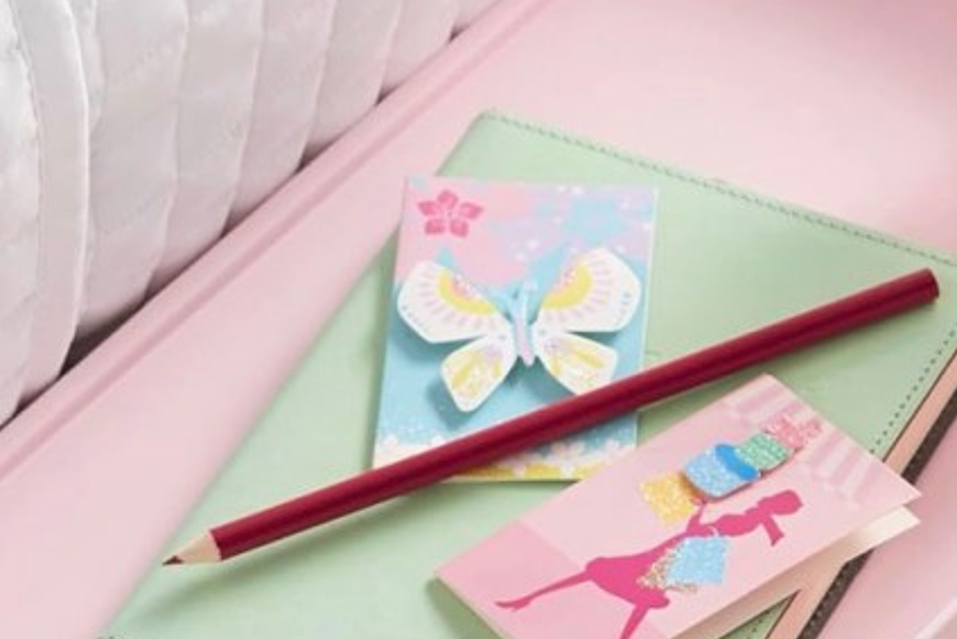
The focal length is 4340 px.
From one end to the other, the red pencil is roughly 6.8 inches.
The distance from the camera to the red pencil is 36.0 inches.
